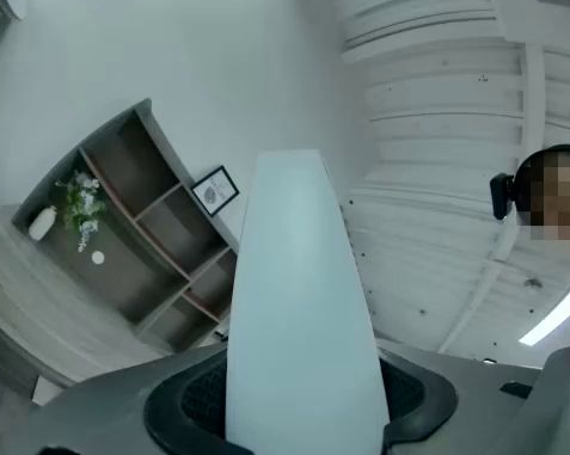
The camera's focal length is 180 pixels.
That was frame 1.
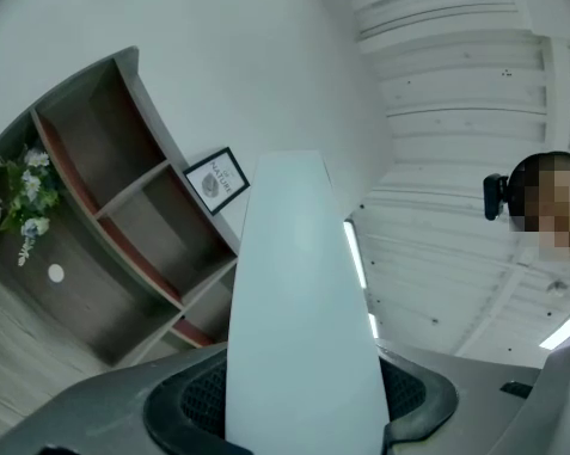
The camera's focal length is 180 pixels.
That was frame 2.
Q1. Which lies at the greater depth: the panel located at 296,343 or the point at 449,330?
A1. the point at 449,330

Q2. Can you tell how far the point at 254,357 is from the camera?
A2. roughly 3.1 inches

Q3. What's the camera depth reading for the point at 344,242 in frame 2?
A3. roughly 4.5 inches

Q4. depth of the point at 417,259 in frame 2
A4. roughly 75.4 inches

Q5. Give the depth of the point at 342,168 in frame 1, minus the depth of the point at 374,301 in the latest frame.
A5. -71.1 inches

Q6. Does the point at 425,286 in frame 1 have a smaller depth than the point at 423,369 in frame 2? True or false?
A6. false

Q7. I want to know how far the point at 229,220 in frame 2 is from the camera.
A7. roughly 24.4 inches

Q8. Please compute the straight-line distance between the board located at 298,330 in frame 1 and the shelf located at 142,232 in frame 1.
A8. roughly 26.8 inches

